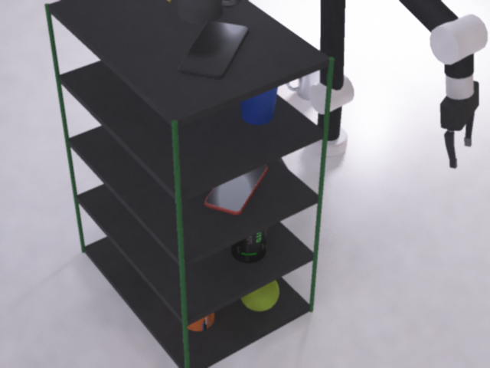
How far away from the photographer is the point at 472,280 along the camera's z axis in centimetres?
193.5

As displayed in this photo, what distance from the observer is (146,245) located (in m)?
1.777

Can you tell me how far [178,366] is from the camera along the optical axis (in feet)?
5.748

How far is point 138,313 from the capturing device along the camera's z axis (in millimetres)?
1839

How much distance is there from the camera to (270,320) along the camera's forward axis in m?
1.829

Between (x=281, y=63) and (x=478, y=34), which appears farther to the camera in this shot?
(x=478, y=34)

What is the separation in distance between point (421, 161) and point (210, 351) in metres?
0.780

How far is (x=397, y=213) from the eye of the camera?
209.3cm

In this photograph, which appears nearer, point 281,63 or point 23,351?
point 281,63

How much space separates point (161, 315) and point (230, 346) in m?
0.160

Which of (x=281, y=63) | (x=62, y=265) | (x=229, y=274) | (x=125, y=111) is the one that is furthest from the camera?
(x=62, y=265)

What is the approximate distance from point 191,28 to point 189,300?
0.489 m

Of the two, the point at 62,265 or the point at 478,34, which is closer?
the point at 478,34

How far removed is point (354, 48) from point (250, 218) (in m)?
1.139

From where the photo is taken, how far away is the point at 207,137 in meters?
1.557

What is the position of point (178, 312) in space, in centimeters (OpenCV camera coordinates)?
(-12.0, 23.0, 164.8)

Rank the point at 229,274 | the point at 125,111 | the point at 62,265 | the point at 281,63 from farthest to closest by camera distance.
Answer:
the point at 62,265 → the point at 229,274 → the point at 125,111 → the point at 281,63

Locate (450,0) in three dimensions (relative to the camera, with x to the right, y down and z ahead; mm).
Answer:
(636, -568, 2842)

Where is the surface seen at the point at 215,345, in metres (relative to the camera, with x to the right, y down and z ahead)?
(-0.057, 0.312, 1.779)

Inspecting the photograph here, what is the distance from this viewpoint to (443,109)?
5.844 feet

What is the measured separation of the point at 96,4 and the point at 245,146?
1.207 ft

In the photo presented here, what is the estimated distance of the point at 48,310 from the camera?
1863mm

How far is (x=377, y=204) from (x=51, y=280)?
75.3cm
